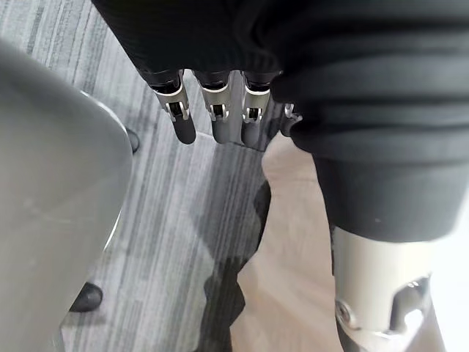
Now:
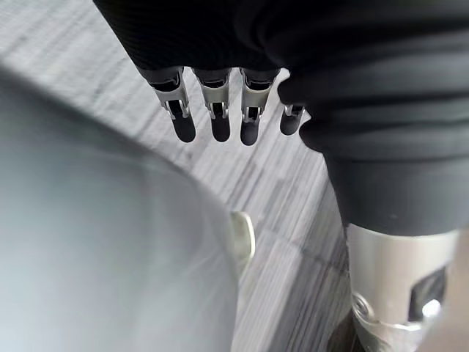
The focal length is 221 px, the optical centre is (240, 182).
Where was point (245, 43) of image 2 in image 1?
on the gripper
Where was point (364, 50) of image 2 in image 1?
on the gripper
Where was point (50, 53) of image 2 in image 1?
out of view
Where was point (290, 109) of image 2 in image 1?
on the gripper
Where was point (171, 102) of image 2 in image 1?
on the gripper
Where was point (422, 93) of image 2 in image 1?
on the gripper
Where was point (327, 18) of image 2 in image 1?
on the gripper
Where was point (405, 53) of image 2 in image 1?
on the gripper
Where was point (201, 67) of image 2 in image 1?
on the gripper
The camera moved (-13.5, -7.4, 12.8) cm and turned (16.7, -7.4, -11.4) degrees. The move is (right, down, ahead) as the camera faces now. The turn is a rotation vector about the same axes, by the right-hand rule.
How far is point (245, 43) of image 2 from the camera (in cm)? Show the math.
Match in image 1: it moves with the camera, so can't triangulate
Depth by eye ~ 7.0 cm
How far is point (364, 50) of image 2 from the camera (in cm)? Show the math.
Match in image 1: it moves with the camera, so can't triangulate
Depth by eye ~ 4.5 cm
